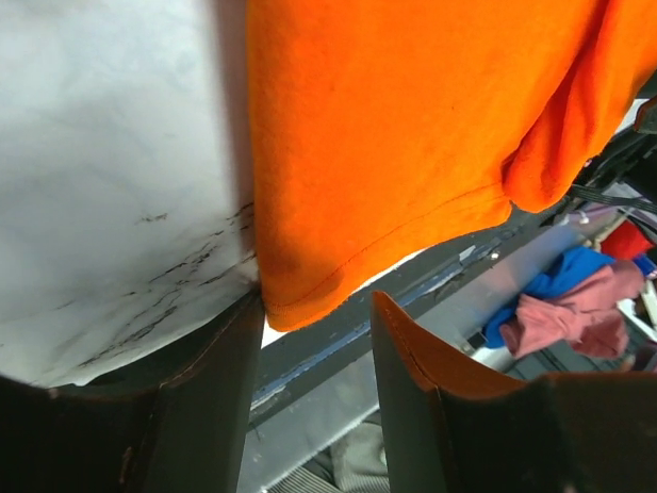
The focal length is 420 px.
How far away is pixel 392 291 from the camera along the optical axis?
0.249 m

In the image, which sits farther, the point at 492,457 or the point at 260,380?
the point at 260,380

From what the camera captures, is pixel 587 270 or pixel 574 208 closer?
pixel 574 208

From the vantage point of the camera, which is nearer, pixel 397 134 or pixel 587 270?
pixel 397 134

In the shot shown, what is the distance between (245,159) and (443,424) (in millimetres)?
71

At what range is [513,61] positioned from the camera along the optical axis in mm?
125

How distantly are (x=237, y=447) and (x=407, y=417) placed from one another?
57mm

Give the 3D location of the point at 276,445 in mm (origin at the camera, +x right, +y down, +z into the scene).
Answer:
(-51, 194, 404)

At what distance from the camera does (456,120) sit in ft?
0.426

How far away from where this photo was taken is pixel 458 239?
0.253 meters

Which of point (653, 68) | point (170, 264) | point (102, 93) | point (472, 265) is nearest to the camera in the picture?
point (102, 93)

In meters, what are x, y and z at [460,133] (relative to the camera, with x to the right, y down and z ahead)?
(0.044, -0.037, 0.137)

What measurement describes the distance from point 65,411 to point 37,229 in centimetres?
4.8

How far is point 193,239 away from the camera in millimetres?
107

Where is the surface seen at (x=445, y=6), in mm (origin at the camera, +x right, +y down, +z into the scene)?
(26, -54, 92)

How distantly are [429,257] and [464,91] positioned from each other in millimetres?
137

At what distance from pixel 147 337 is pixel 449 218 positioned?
12.6 cm

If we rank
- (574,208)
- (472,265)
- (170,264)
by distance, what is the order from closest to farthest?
1. (170,264)
2. (472,265)
3. (574,208)

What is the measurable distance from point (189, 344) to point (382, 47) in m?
0.079

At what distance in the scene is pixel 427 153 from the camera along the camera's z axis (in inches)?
5.29

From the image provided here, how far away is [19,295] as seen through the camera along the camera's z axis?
0.087m

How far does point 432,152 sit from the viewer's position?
0.136m

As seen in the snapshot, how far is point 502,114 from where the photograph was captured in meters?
0.145
